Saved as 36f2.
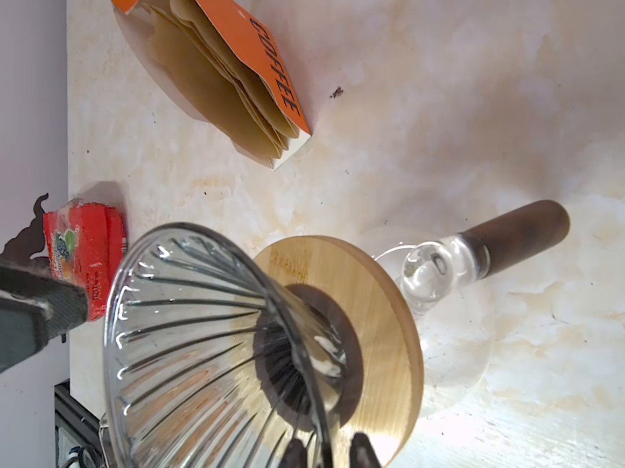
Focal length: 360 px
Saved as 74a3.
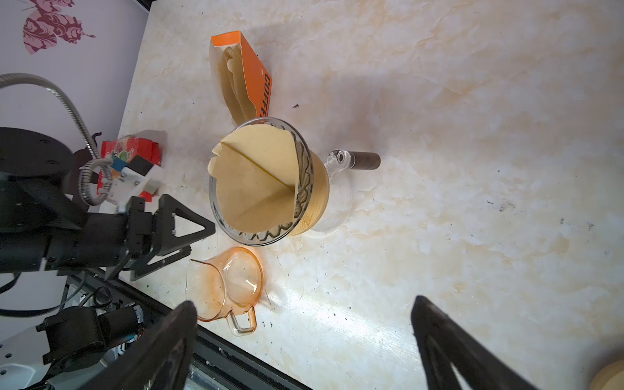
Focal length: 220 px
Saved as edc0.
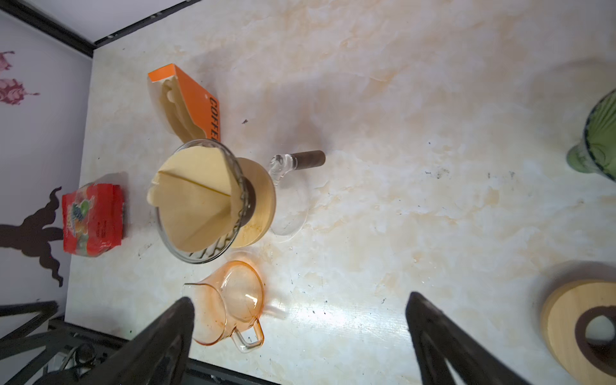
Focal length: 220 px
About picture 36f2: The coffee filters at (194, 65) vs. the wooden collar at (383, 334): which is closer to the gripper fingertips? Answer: the wooden collar
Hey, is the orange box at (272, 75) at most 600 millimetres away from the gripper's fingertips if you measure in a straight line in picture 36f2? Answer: yes
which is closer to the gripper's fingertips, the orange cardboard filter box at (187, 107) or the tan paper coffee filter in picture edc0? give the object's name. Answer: the tan paper coffee filter
